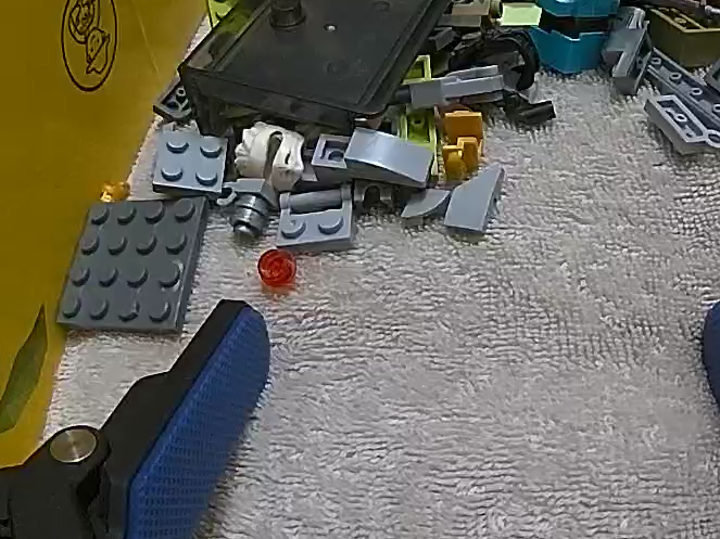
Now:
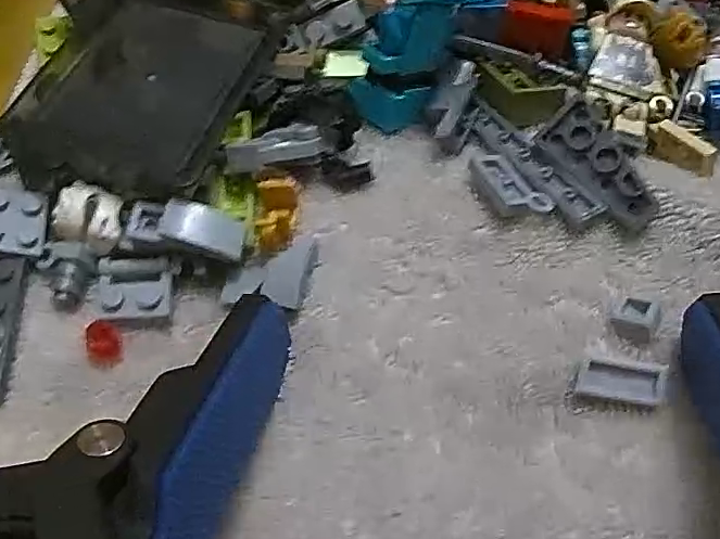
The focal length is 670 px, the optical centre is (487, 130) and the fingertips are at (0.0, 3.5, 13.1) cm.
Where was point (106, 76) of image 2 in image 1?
[285, 29]
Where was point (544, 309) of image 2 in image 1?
out of view
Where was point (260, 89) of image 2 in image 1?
[438, 36]
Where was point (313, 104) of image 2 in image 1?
[491, 48]
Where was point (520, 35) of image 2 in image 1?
out of view
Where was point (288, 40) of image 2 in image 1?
out of view
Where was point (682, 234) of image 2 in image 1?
out of view
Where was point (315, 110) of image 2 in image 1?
[494, 54]
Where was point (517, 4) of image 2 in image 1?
out of view
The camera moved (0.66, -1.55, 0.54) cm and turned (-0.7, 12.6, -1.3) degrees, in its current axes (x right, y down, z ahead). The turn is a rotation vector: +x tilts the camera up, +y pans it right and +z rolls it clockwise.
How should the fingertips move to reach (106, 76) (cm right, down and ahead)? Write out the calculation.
Same point in image 1: (285, 29)
Lens distortion: noticeable, but triangulation still works here
With the camera's turn undone = (285, 29) rotated by (0.7, -12.6, 1.3) degrees = (112, 3)
Shift in y = 3 − 76 = -73 px
Pixels from centre = 3 − 130 = -127 px
Depth = (focal length × move down − pixels from centre × move ahead) / shift = (670 × (-1.55) − (-127) × 0.54) / (-73) = (-1038.5 − (-68.58)) / (-73) = -969.92 / (-73) = 13.3 cm
Right of the camera ≈ -8.6 cm
Down from the camera ≈ -1.2 cm
From the fingertips = (right, down, depth) − fingertips = (-8.6, -1.2, 13.3) − (0.0, 3.5, 13.1) = (-8.6, -4.7, 0.2) cm
Between the fingers? no
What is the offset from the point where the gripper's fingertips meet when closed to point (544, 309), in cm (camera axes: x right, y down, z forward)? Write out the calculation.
Same point in image 1: out of view, so can't triangulate
Depth by eye ≈ 12.4 cm
Right of the camera = (x − centre x) × depth / focal length = (544 − 487) × 12.4 / 670 = 1.1 cm
Down from the camera = (y − centre y) × depth / focal length = (309 − 130) × 12.4 / 670 = 3.3 cm
From the fingertips = (right, down, depth) − fingertips = (1.1, 3.3, 12.4) − (0.0, 3.5, 13.1) = (1.1, -0.2, -0.7) cm
Between the fingers? yes
